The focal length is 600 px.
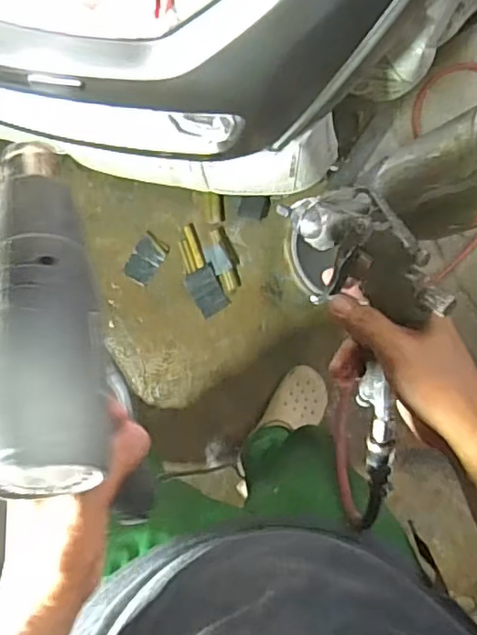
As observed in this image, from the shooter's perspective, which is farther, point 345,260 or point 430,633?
point 345,260

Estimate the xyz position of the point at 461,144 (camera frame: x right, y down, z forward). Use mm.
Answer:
(140, -109, 378)

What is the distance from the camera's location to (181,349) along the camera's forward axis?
4.595 ft

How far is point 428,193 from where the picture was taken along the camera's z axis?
15.98 inches

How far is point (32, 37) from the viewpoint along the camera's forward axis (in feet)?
2.256

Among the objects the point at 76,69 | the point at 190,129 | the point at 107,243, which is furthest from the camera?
the point at 107,243

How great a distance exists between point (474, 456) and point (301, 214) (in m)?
0.207

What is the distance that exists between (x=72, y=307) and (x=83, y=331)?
14 millimetres

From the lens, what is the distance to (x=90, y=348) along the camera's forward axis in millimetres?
318

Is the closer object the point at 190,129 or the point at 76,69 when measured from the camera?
the point at 76,69

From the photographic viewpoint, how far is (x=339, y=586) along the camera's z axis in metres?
0.361

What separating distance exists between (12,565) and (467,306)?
130.9cm

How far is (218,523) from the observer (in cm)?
57.7

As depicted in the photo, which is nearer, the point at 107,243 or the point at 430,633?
the point at 430,633

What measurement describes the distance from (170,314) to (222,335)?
132 mm

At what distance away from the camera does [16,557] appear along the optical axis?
351mm

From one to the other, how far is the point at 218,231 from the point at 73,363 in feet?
3.594

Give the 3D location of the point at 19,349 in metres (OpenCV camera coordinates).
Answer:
(-0.114, 0.017, 0.307)

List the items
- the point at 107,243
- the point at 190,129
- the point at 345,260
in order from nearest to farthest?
the point at 345,260
the point at 190,129
the point at 107,243

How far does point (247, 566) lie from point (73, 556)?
11.4 cm

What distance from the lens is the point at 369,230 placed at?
1.373 ft

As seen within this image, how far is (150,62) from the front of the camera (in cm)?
65.2

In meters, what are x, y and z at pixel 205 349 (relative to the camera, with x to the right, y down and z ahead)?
(-0.078, 0.073, 1.400)
